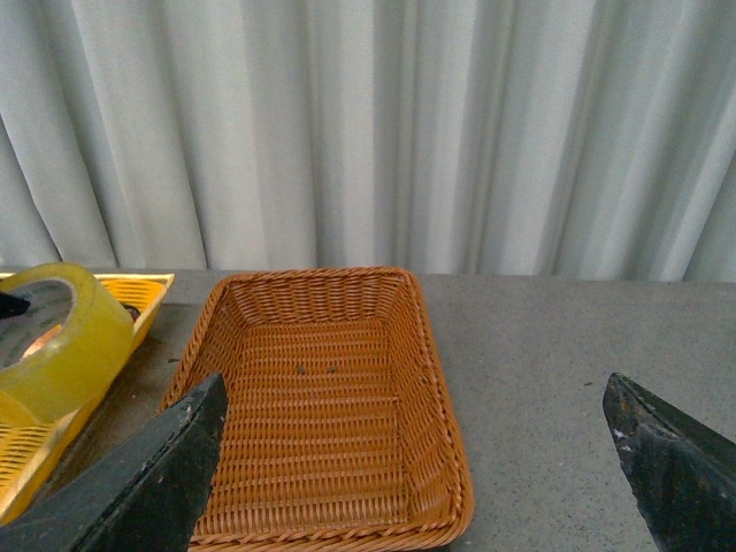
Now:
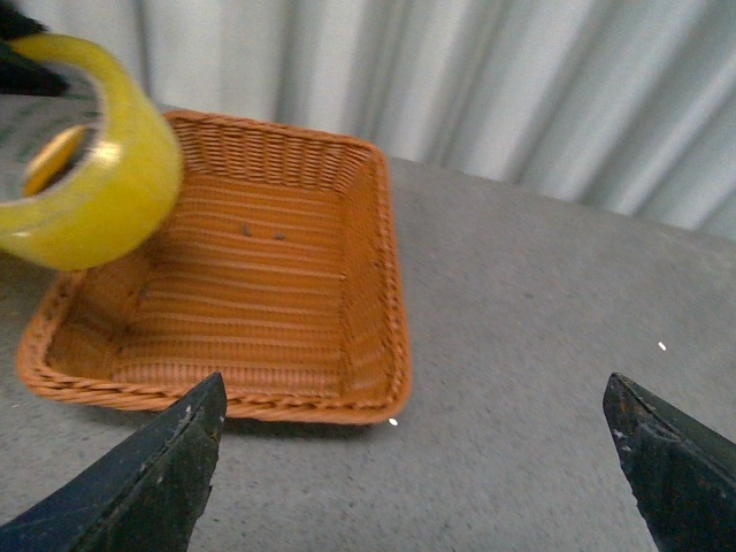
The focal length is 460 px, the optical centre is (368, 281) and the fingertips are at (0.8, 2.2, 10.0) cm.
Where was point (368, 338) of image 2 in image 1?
[427, 456]
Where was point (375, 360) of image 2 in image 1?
[436, 477]
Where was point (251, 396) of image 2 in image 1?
[319, 532]
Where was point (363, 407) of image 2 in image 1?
[429, 529]
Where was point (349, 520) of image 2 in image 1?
out of view
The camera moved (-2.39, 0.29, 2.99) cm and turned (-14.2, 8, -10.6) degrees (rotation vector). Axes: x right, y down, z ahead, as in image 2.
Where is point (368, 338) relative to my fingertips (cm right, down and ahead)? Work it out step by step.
Same point in image 1: (427, 456)
Lens distortion: small
With the camera's turn undone = (427, 456) rotated by (14.2, -8, 10.6) degrees = (340, 336)
Disparity in x = 340 - 368 = -28 px
Pixels from centre = 340 - 368 = -28 px
Depth = (focal length * move right - pixels from centre * move ahead) / disparity = (460 * (-2.39) - (-28) * 2.99) / (-28) = (-1099.4 - (-83.72)) / (-28) = -1015.68 / (-28) = 36.3 cm
Right of the camera = (x - centre x) * depth / focal length = (368 - 368) * 36.3 / 460 = 0.0 cm
Down from the camera = (y - centre y) * depth / focal length = (338 - 281) * 36.3 / 460 = 4.5 cm
From the fingertips = (right, down, depth) - fingertips = (0.0, 4.5, 36.3) - (0.8, 2.2, 10.0) = (-0.8, 2.3, 26.3) cm
Between the fingers? no
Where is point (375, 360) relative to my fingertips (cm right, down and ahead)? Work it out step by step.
Same point in image 1: (436, 477)
Lens distortion: small
With the camera's turn undone = (436, 477) rotated by (14.2, -8, 10.6) degrees = (345, 355)
Disparity in x = 345 - 375 = -30 px
Pixels from centre = 345 - 368 = -23 px
Depth = (focal length * move right - pixels from centre * move ahead) / disparity = (460 * (-2.39) - (-23) * 2.99) / (-30) = (-1099.4 - (-68.77)) / (-30) = -1030.63 / (-30) = 34.4 cm
Right of the camera = (x - centre x) * depth / focal length = (375 - 368) * 34.4 / 460 = 0.5 cm
Down from the camera = (y - centre y) * depth / focal length = (360 - 281) * 34.4 / 460 = 5.9 cm
From the fingertips = (right, down, depth) - fingertips = (0.5, 5.9, 34.4) - (0.8, 2.2, 10.0) = (-0.3, 3.7, 24.4) cm
Between the fingers? no
